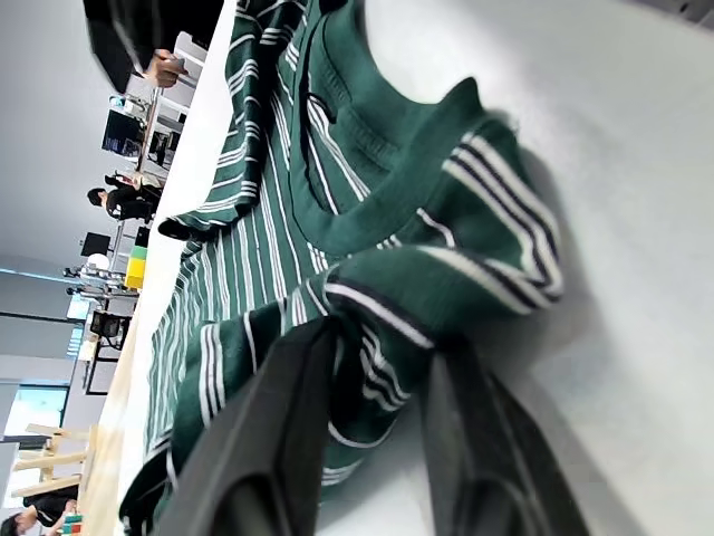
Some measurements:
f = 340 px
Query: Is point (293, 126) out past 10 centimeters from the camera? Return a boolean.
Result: true
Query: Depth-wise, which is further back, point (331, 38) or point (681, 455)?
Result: point (331, 38)
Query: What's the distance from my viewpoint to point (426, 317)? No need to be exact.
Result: approx. 7 centimeters
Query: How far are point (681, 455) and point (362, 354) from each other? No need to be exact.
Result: approx. 7 centimeters
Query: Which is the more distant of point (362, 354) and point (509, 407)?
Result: point (362, 354)
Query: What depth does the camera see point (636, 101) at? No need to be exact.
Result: approx. 8 centimeters
